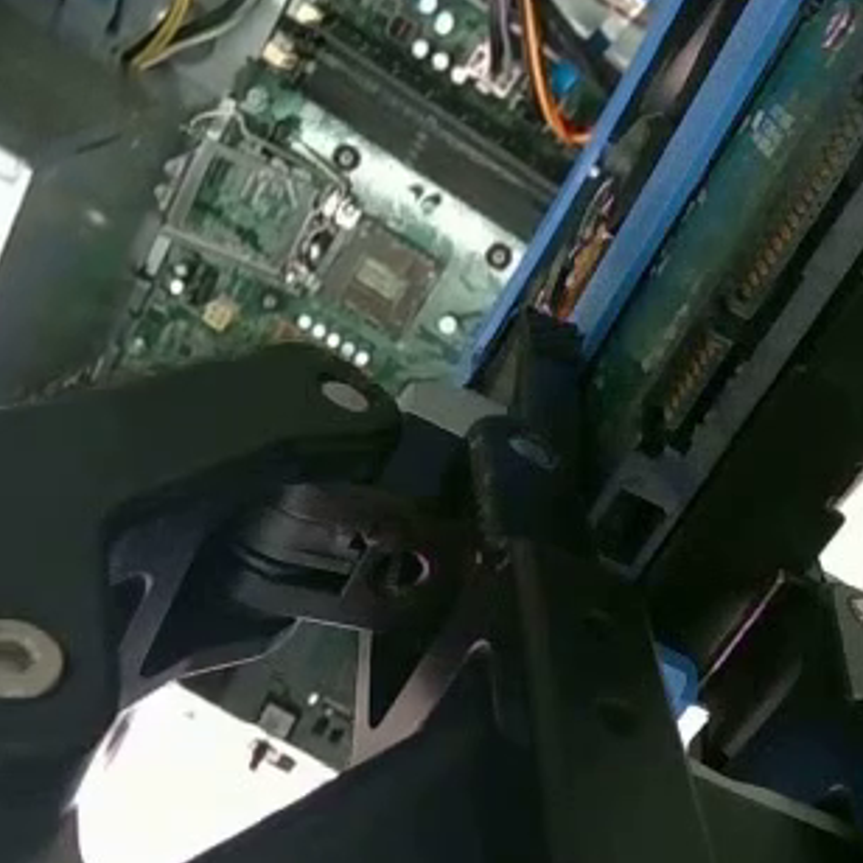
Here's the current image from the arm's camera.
Let me know whether the square chip near (379,273) exceeds 4 inches in width. (Y/N)
N
